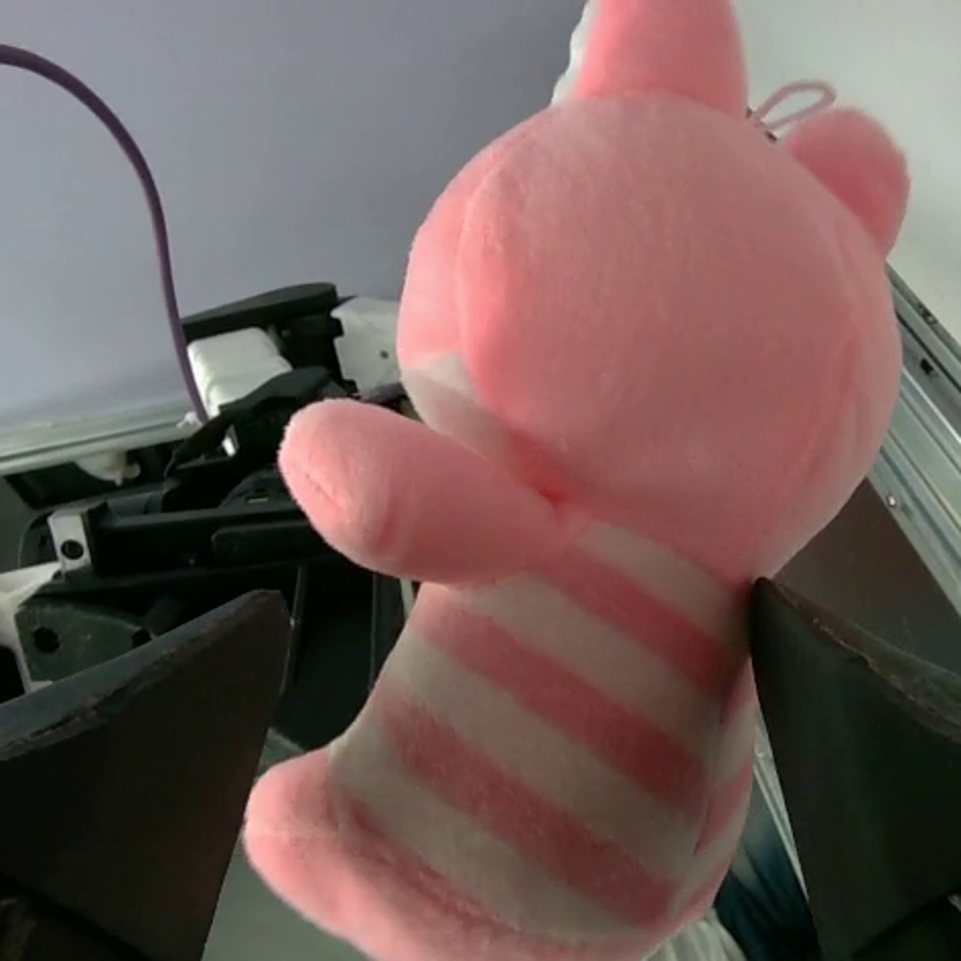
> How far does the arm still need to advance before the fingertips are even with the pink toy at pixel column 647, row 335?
1.6 centimeters.
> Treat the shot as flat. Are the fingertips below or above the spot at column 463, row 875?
Above.
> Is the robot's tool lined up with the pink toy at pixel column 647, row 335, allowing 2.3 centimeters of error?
no
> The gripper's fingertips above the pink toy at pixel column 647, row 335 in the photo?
No.
